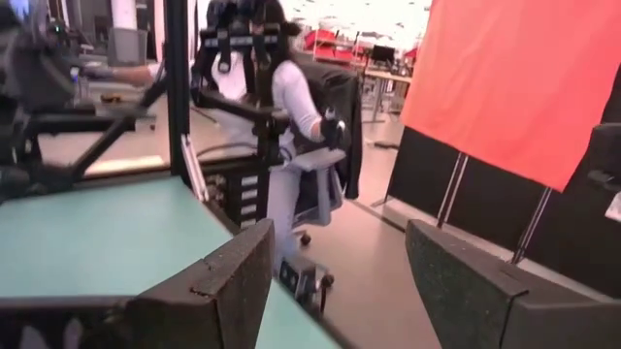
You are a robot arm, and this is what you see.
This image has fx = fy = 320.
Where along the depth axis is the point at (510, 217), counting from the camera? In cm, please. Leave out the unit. 236.4
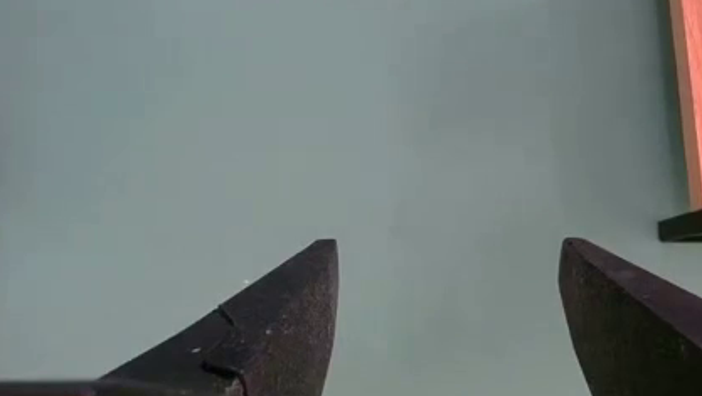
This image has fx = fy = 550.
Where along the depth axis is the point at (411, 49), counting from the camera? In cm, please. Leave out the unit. 31.1
